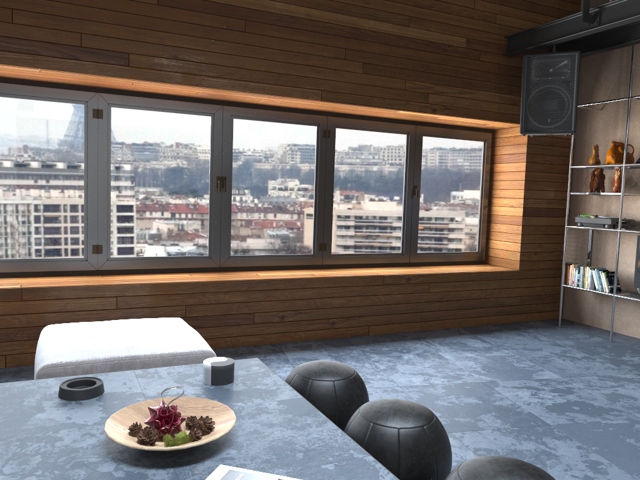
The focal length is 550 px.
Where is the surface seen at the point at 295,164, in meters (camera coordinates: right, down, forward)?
(-0.22, -0.66, 4.91)

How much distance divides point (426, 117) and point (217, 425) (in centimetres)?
400

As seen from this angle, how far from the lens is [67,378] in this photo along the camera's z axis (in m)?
2.25

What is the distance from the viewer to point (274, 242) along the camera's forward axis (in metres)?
4.89

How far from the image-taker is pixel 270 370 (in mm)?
2431

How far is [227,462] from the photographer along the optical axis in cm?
159

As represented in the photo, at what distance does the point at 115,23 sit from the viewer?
3.76 meters

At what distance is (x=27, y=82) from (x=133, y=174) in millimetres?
955

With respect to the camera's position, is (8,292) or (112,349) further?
(8,292)

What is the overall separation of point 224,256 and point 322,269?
913mm

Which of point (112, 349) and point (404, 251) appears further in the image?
point (404, 251)

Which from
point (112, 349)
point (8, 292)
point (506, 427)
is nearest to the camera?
point (112, 349)

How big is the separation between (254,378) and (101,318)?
1998mm

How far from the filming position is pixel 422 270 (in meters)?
5.20

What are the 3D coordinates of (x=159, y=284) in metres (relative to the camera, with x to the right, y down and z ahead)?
(-1.17, 0.33, 4.03)

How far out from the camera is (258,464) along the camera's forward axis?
5.21ft

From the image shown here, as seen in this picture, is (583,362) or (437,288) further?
(437,288)

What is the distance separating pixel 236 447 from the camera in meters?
1.69

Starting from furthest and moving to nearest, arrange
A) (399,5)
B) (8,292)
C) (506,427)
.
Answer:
(399,5), (8,292), (506,427)

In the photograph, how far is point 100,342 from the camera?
106 inches

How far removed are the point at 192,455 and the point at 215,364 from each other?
62cm

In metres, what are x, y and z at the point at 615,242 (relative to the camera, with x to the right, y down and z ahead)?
(2.82, 0.03, 5.28)

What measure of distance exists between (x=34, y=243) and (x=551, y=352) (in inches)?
161
